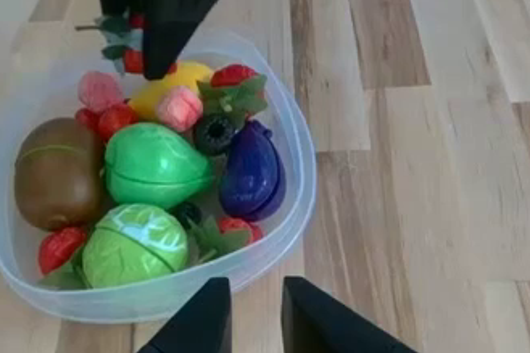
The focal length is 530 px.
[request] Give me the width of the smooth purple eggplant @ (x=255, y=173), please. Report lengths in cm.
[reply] 3.1 cm, roughly.
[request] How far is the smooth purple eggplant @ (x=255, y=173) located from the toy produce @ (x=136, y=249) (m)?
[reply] Just about 0.074 m.
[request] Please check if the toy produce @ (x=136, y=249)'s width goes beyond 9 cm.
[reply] no
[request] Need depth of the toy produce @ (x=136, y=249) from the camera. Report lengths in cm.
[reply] 25.2 cm or so.
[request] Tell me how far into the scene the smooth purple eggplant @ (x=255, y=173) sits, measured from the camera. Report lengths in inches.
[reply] About 10.9 in.
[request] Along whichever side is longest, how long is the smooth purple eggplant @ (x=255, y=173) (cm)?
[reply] It's 5.5 cm long.
